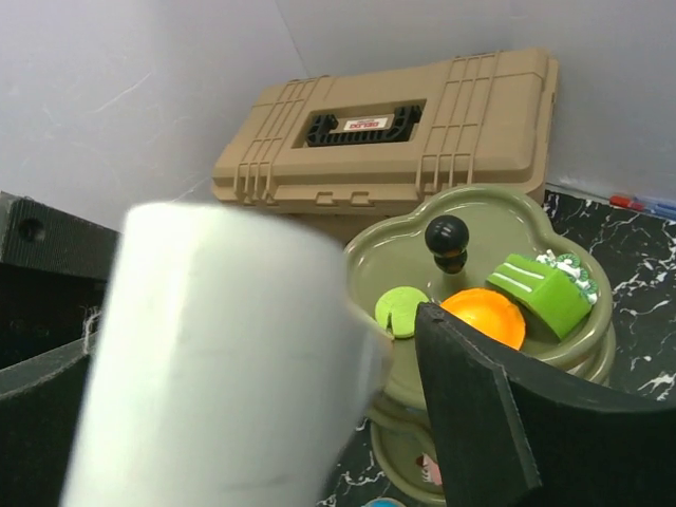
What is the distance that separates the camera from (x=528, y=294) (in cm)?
29.5

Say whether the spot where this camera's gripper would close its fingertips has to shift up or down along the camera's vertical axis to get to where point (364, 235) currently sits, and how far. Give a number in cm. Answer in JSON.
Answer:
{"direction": "up", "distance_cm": 3.5}

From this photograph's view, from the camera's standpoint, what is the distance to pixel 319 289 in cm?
9.8

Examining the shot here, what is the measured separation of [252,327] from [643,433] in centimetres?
6.2

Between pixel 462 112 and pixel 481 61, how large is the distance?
3.83 inches

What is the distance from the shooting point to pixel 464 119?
52.4cm

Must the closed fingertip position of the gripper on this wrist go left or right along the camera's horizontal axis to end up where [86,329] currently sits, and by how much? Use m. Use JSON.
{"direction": "left", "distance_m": 0.080}

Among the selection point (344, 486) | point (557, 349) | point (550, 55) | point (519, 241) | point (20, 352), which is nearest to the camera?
point (20, 352)

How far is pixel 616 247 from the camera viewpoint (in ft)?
1.990

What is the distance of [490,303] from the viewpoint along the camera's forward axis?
320 mm

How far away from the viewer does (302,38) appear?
839 millimetres

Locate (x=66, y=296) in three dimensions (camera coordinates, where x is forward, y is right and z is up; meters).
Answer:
(0.160, -0.098, -0.015)

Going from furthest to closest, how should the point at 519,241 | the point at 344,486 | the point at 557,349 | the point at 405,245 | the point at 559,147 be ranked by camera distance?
the point at 559,147, the point at 344,486, the point at 405,245, the point at 519,241, the point at 557,349

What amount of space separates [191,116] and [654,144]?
0.662 metres

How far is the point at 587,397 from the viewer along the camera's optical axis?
71 mm

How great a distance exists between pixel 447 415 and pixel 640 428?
0.071 meters

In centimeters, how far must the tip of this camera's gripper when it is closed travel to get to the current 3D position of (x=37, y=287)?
8.9

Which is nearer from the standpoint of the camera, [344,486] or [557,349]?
[557,349]

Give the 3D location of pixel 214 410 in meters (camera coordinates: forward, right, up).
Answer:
(0.083, -0.023, -0.029)

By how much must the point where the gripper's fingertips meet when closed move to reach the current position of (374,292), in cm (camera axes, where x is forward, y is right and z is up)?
(23.5, 4.5, -1.3)

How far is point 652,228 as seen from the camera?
1.988ft

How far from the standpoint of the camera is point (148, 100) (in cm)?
69.0

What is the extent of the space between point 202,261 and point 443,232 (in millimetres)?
241

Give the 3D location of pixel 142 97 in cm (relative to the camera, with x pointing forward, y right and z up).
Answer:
(68.2, -29.9, 23.7)

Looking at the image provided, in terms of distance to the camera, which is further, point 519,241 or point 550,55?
point 550,55

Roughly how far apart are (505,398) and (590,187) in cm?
68.7

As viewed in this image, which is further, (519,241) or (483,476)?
(519,241)
